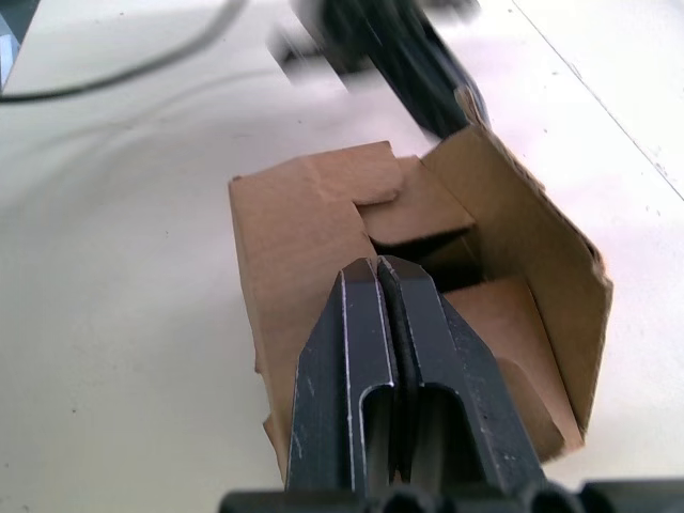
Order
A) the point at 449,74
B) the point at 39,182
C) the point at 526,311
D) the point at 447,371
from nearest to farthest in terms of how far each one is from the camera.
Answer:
the point at 447,371 → the point at 526,311 → the point at 449,74 → the point at 39,182

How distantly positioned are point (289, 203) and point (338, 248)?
22 mm

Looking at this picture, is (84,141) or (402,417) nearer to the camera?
(402,417)

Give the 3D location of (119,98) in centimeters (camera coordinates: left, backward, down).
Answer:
(13.8, -25.7, -9.7)

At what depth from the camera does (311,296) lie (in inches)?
4.26

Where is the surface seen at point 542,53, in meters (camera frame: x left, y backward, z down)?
(-0.148, -0.306, -0.149)

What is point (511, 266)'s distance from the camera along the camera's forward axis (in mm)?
105

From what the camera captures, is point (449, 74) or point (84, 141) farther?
point (84, 141)

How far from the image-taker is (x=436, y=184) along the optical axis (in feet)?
0.430

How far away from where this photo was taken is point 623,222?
0.223 meters

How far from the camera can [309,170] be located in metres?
0.134

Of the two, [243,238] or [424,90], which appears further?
[424,90]

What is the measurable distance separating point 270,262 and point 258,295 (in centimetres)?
1.0

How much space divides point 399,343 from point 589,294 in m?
0.044

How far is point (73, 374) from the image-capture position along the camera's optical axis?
0.164m

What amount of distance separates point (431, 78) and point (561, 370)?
0.118 metres

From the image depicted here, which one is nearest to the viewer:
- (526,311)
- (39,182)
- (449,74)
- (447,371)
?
(447,371)

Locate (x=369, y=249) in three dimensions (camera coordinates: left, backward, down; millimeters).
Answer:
(-7, -116, -2)

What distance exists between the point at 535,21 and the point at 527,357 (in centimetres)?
33.3

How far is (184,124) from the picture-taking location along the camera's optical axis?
246 mm

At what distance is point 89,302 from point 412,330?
16.7 centimetres

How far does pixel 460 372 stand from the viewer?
6.2 centimetres

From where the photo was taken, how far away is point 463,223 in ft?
0.394
